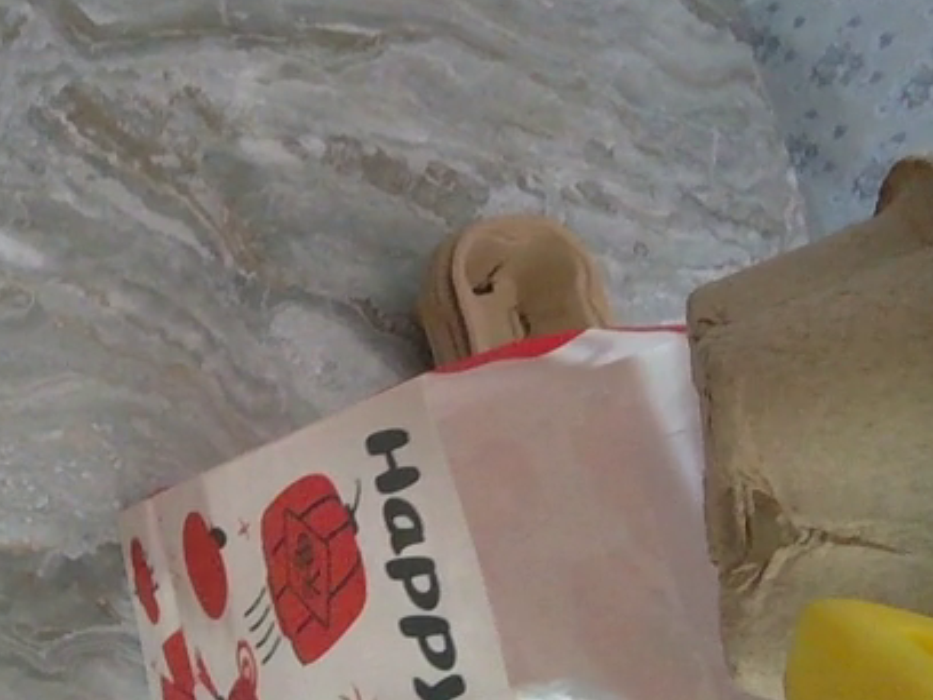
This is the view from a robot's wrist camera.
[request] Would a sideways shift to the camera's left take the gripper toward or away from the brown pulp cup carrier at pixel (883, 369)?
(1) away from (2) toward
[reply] 1
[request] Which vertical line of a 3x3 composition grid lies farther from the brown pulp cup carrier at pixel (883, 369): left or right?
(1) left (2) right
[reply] 1
